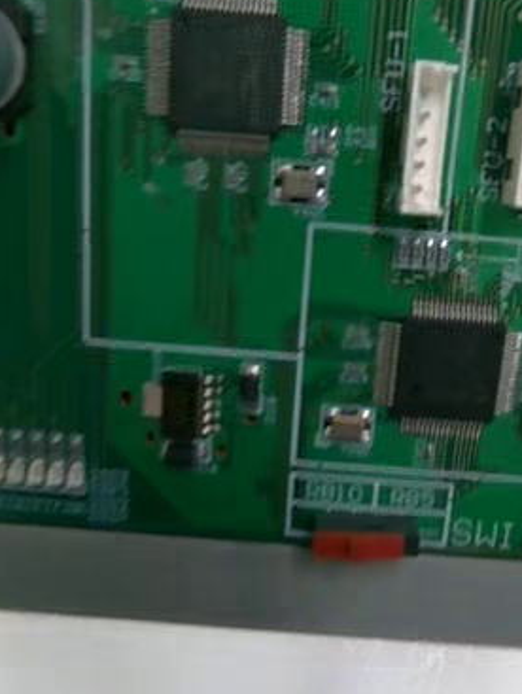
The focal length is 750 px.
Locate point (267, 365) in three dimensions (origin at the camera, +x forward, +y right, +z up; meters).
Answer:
(0.071, 0.001, -0.002)

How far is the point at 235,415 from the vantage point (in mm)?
73

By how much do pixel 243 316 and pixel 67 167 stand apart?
0.067ft

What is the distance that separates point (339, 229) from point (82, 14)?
29 mm

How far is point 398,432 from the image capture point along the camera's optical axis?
0.072 m

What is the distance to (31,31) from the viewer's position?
0.216 feet

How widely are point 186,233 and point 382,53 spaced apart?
0.023m

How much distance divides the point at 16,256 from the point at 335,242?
0.030m

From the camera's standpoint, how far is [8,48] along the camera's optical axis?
0.063 m

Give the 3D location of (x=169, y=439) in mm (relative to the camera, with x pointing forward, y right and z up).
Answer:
(74, -9, -9)

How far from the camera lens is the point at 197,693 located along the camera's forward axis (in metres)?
0.221

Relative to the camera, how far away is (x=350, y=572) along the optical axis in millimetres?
76

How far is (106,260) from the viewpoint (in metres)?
0.070

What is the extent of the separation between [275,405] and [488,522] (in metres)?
0.025

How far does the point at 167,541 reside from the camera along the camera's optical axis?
77 mm

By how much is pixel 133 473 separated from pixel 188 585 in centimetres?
1.4

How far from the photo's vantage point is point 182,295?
7.0 centimetres

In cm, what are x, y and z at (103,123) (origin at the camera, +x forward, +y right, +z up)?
(6.7, -1.4, 2.0)
